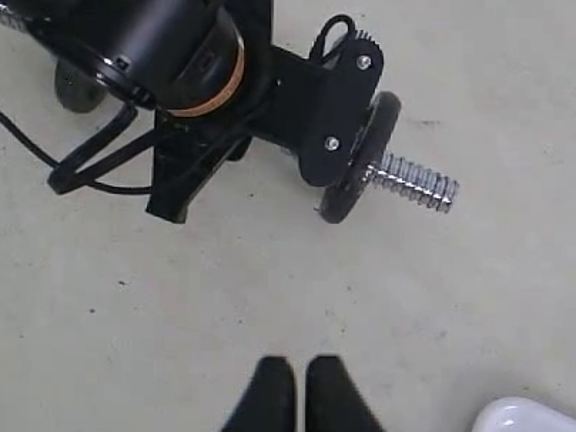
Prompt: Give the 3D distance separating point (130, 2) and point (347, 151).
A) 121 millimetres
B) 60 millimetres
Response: A

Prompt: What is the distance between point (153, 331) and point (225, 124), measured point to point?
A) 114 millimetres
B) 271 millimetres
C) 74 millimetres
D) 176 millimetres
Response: D

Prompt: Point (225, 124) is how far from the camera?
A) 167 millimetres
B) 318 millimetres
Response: B

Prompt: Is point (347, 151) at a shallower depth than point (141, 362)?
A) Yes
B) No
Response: A

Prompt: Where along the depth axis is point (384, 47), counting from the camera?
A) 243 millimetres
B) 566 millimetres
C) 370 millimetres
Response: B

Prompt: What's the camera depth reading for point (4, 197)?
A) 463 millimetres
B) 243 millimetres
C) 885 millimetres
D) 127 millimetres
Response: A

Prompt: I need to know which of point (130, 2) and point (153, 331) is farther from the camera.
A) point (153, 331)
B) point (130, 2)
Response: A

